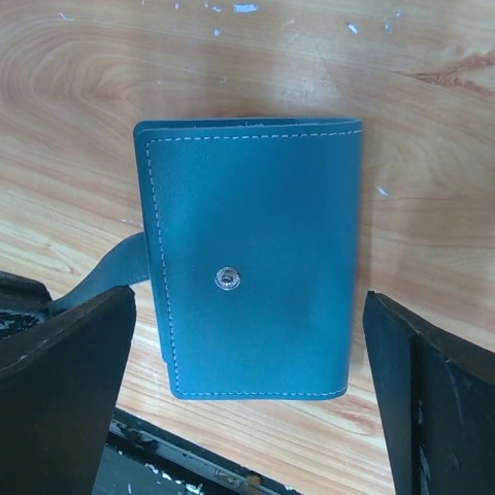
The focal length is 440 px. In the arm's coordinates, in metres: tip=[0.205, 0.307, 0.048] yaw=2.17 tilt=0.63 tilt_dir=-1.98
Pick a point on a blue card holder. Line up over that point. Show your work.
Blue card holder: pixel (242, 252)
Spot straight below the gripper: (255, 289)
Error right in the image ≈ -0.004 m
Error up in the image ≈ 0.014 m
Image right, in the arm's axes = (cos(yaw), sin(yaw)) = (cos(2.17), sin(2.17)) = (-0.564, 0.826)
Image up, in the arm's axes = (-sin(yaw), cos(yaw)) = (-0.826, -0.564)
Move = error right × image right + error up × image up = -0.004 × (-0.564, 0.826) + 0.014 × (-0.826, -0.564) = (-0.009, -0.011) m
Target = tip + move = (0.205, 0.307) + (-0.009, -0.011) = (0.196, 0.296) m
Distance to move = √((-0.009)² + (-0.011)²) = 0.014 m
Lined up before moving (within 0.02 m)? 0.014 < 0.02, so yes
